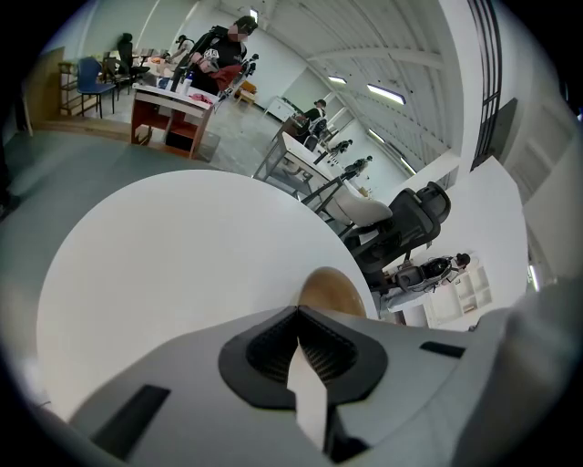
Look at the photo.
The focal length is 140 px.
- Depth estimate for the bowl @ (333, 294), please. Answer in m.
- Looks like 0.174 m.
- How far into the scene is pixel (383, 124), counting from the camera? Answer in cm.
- Roughly 331.5 cm from the viewpoint.
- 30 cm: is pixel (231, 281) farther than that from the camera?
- Nope
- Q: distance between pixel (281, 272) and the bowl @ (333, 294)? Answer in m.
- Close to 0.078 m.
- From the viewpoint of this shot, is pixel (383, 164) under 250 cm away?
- Nope
